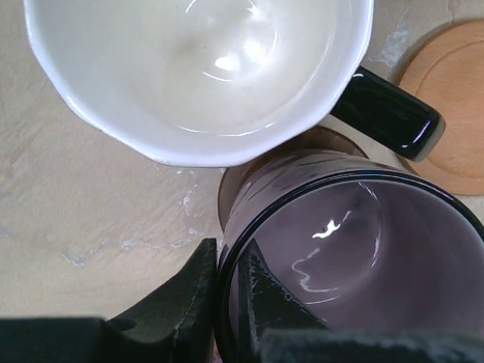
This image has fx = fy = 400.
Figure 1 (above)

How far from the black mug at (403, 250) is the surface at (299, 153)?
6.7 centimetres.
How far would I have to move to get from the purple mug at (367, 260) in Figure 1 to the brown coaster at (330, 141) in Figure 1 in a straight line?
6.5 centimetres.
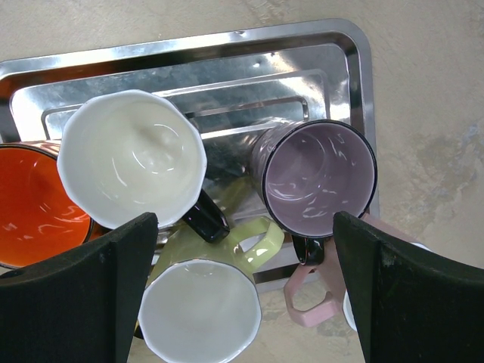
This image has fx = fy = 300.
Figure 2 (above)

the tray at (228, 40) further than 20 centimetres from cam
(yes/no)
Yes.
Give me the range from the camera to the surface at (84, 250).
9.4 centimetres.
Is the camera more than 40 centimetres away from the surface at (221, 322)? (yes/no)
No.
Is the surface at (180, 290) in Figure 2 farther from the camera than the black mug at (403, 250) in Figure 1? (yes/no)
Yes.
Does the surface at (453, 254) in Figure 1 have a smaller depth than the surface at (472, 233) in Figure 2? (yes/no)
Yes.
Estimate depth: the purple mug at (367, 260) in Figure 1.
20.4 centimetres.
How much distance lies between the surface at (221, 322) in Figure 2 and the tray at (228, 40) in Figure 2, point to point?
24.0 centimetres.
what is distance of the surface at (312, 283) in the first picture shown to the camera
21.0 centimetres.
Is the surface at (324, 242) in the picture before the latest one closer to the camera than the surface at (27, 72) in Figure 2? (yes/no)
Yes.
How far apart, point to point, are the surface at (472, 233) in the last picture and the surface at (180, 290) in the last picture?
34.7 centimetres.
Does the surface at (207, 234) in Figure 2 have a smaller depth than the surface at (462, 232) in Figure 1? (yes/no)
No.
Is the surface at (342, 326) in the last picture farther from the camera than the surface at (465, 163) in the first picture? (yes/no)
Yes.
